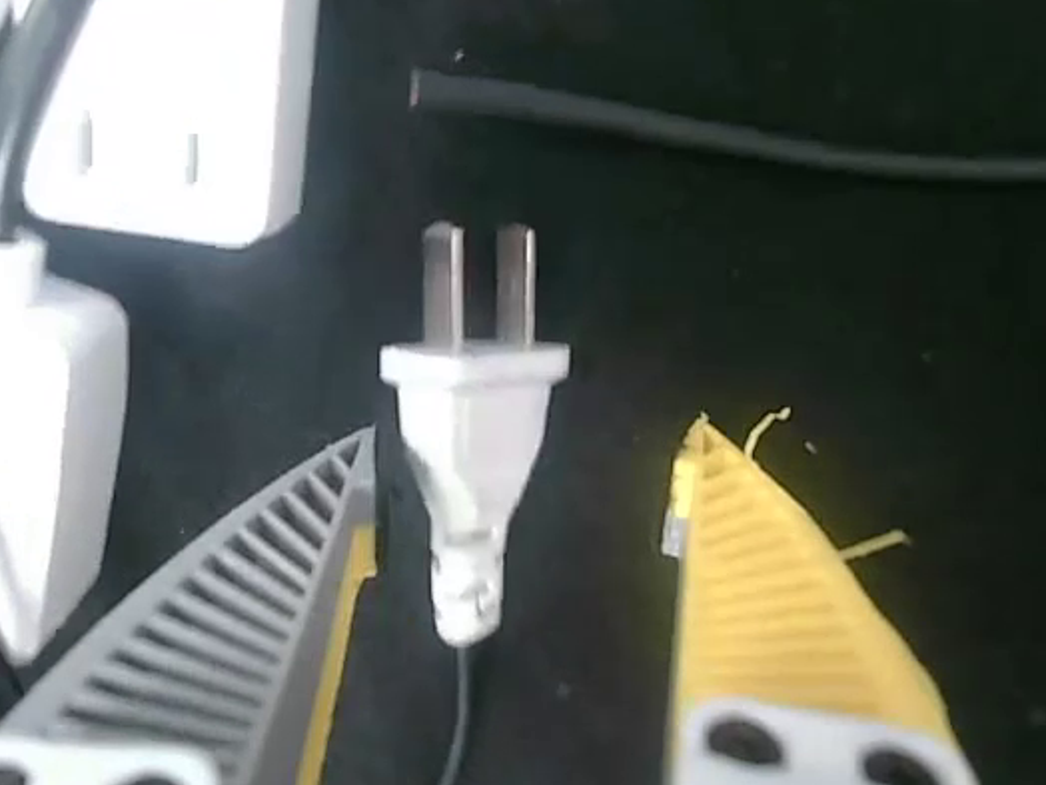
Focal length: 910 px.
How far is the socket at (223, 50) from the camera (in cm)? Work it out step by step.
True span: about 2.6 cm
Endpoints: (81, 36), (312, 59)
Apparent span = sqrt((312 - 81)^2 + (59 - 36)^2) = 232 px
Depth = focal length * true span / apparent span = 910 * 2.6 / 232 = 10.2 cm
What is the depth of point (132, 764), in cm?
7.1
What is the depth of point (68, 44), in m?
0.101
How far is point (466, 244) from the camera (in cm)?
12.7
